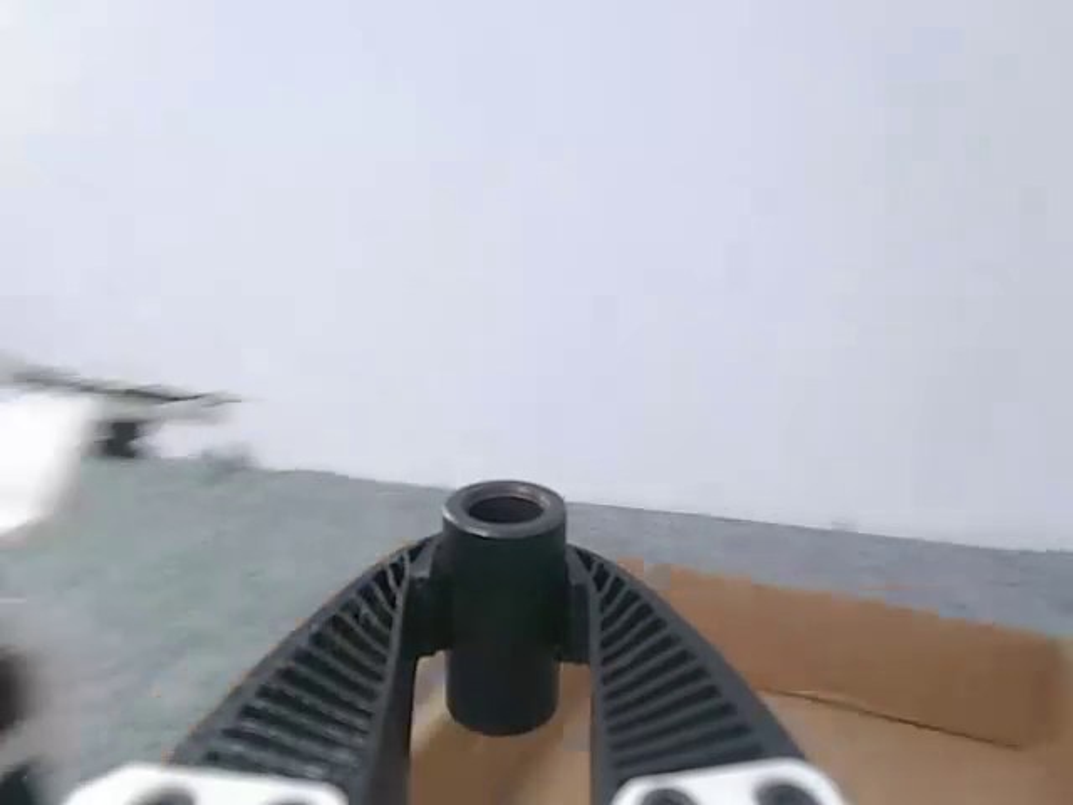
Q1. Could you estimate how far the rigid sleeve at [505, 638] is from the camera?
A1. 11.0 centimeters.

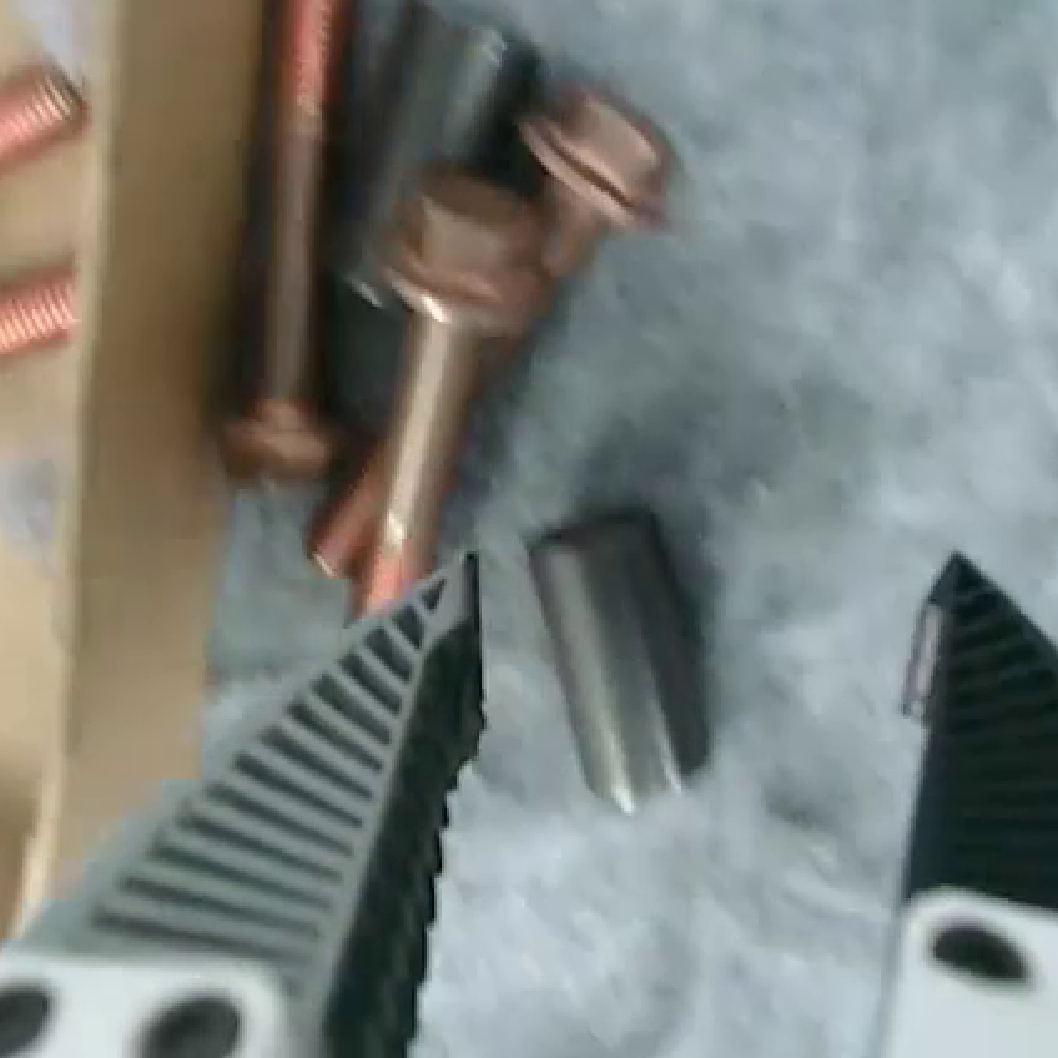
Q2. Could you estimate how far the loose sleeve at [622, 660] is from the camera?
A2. 15.0 centimeters.

